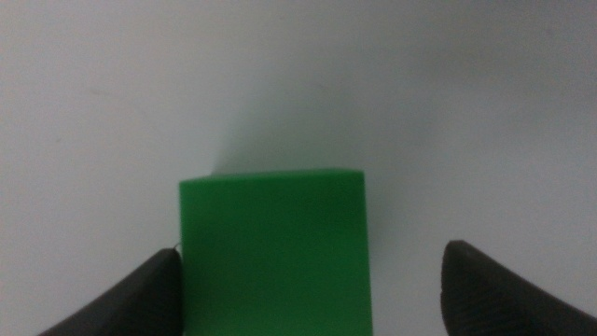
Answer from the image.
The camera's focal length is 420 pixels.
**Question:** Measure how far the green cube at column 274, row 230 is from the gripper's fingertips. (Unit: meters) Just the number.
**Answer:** 0.018

